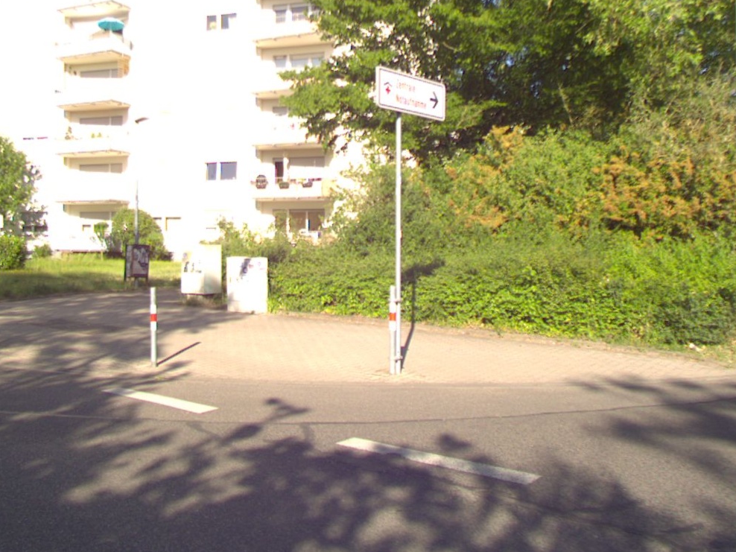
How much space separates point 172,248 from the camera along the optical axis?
1617 inches

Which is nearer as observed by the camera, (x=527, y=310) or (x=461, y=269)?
(x=527, y=310)

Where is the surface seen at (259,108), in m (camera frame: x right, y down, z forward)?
(-5.96, -8.95, 39.99)

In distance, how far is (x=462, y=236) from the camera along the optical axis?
14700mm

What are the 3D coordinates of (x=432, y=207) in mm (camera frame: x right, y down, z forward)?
(1290, -1365, 15399)

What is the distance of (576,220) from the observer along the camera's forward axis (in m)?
15.7

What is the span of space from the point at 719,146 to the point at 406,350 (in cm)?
860

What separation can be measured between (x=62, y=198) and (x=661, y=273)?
126ft

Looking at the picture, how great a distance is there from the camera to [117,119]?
41.9 meters

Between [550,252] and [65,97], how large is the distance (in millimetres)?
36727

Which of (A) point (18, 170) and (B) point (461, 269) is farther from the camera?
(A) point (18, 170)

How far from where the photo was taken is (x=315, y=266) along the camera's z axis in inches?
573

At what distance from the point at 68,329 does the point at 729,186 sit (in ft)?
41.9

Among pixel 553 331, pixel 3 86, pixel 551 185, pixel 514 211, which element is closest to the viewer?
pixel 553 331

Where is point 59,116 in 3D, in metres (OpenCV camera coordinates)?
(-17.86, -8.98, 40.93)

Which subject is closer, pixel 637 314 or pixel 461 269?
pixel 637 314

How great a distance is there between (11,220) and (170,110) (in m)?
10.7

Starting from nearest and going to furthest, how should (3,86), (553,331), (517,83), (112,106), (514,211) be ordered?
(553,331), (514,211), (517,83), (112,106), (3,86)

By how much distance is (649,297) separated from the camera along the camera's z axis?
36.4ft

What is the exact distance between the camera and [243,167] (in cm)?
4011

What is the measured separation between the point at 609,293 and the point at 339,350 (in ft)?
13.1

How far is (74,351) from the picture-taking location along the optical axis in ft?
35.0

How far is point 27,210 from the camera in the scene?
141 ft
